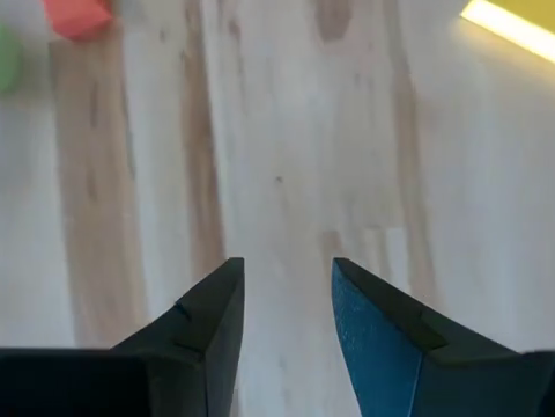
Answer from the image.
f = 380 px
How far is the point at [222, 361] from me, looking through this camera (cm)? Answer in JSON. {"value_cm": 6.9}
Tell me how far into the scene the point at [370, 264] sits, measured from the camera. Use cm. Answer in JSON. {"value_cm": 18.5}
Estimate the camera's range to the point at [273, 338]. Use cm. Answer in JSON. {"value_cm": 18.9}
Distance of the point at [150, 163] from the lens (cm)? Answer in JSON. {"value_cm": 19.4}
